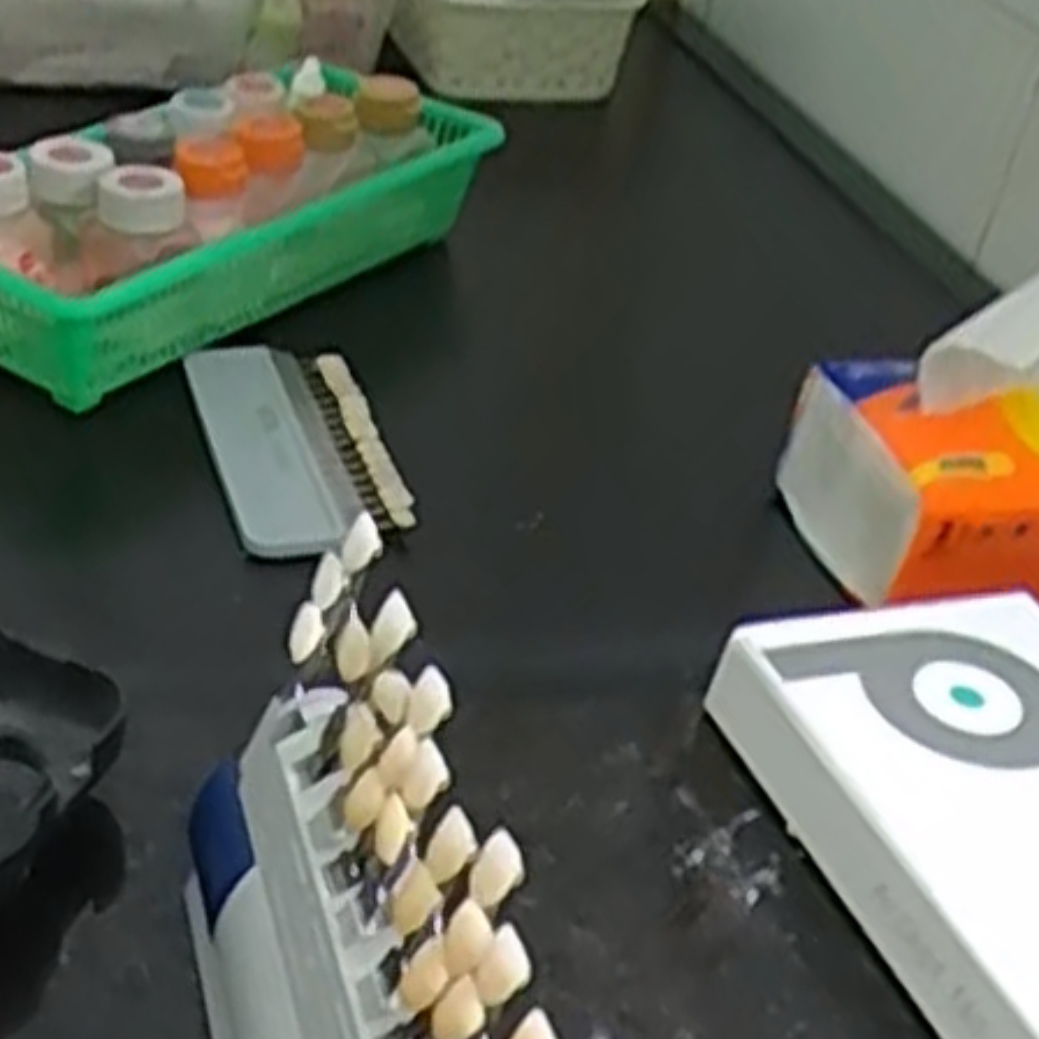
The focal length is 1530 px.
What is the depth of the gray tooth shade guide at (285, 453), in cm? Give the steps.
Edges: (245, 345), (317, 556)
Physical span ≈ 8.8 cm
Apparent span = √((317 − 245)² + (556 − 345)²) = 223 px
Depth = focal length × physical span ÷ apparent span = 1530 × 8.8 ÷ 223 = 60.4 cm
